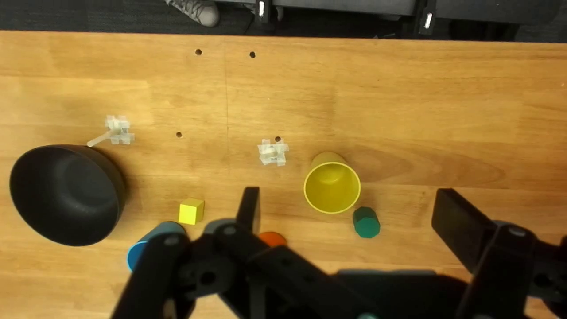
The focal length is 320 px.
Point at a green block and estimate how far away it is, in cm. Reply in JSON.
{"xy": [366, 223], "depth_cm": 51.1}
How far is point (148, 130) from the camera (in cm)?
52.6
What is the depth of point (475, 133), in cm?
49.2
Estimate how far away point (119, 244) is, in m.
0.603
